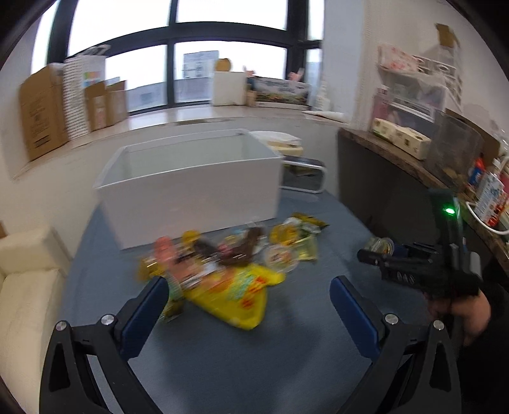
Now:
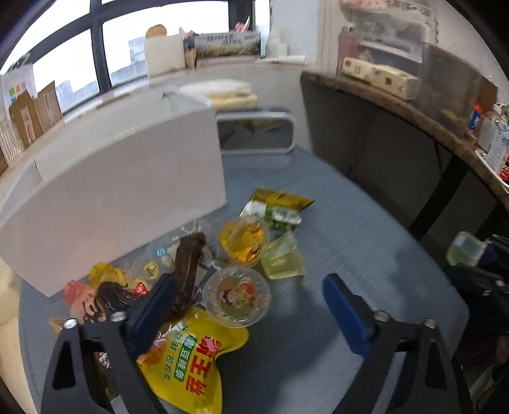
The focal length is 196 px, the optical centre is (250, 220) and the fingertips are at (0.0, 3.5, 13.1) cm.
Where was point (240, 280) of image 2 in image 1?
[282, 251]
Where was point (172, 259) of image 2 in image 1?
[245, 236]
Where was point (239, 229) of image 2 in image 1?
[284, 229]
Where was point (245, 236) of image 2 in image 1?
[287, 233]
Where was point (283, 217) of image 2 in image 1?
[310, 228]
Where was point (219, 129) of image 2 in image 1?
[282, 173]
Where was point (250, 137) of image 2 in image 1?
[293, 178]
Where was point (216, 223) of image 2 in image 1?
[269, 225]
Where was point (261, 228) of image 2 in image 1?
[296, 231]
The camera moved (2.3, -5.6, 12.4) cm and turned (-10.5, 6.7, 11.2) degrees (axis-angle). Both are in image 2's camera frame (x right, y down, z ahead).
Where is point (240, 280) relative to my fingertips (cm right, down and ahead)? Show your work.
Same point in image 1: (282, 251)
Lens distortion: small
With the camera's turn undone = (282, 251) rotated by (10.5, -6.7, -11.2) degrees = (260, 210)
Shift in y = 210 - 280 = -70 px
Pixels from centre = 210 - 220 = -10 px
Depth = (focal length * move down - pixels from centre * move ahead) / shift = (196 * (-5.6) - (-10) * 12.4) / (-70) = (-1097.6 - (-124)) / (-70) = -973.6 / (-70) = 13.9 cm
Right of the camera = (x - centre x) * depth / focal length = (240 - 250) * 13.9 / 196 = -0.7 cm
Down from the camera = (y - centre y) * depth / focal length = (280 - 220) * 13.9 / 196 = 4.3 cm
From the fingertips = (right, down, depth) - fingertips = (-0.7, 4.3, 13.9) - (0.0, 3.5, 13.1) = (-0.7, 0.8, 0.8) cm
If I closed now, would that point be between the fingertips? maybe
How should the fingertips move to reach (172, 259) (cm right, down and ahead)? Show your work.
Same point in image 1: (245, 236)
Lens distortion: too large to triangulate
Depth by eye ~ 15.6 cm
Right of the camera ~ -6.7 cm
Down from the camera ~ 3.3 cm
From the fingertips = (right, down, depth) - fingertips = (-6.7, 3.3, 15.6) - (0.0, 3.5, 13.1) = (-6.7, -0.2, 2.5) cm
If I closed now, would that point be between the fingertips? no
